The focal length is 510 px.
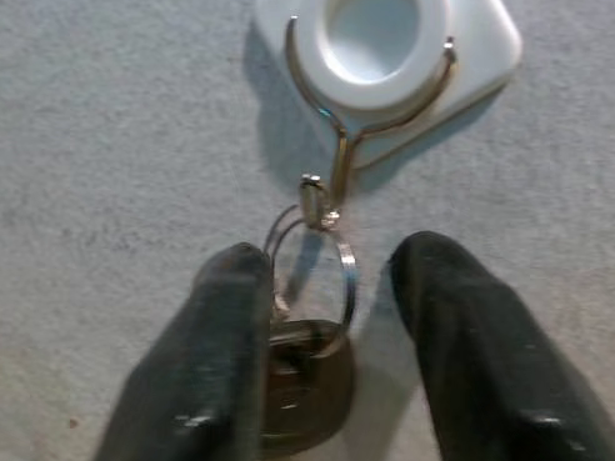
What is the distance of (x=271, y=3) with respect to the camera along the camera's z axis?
106mm

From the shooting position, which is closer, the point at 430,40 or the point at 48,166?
the point at 430,40

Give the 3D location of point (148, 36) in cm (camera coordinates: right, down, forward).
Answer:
(-3.8, -4.6, 12.3)

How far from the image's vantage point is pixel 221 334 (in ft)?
0.222

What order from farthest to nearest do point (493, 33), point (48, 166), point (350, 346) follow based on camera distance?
point (48, 166)
point (350, 346)
point (493, 33)

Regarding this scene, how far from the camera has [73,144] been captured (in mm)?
136

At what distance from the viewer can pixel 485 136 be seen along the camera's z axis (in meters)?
0.101

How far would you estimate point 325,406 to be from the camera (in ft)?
0.390

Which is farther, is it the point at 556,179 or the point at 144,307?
the point at 144,307

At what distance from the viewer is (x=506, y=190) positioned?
0.335 feet

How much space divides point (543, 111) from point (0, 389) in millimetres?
178

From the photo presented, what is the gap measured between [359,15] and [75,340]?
4.70 inches

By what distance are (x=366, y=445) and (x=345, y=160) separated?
0.222 feet

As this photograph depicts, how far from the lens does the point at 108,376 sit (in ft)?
0.487

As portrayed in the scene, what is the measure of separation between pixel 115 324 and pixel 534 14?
0.127m

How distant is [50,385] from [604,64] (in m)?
0.169

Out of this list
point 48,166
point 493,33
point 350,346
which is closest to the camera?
point 493,33

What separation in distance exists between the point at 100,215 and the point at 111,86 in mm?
34

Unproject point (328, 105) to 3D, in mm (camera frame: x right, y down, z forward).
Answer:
(4, -25, 103)

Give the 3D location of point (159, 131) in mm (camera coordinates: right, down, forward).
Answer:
(-37, -24, 126)

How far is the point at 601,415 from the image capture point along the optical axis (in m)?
0.060

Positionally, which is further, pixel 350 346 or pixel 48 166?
pixel 48 166

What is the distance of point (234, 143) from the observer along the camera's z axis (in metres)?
0.119
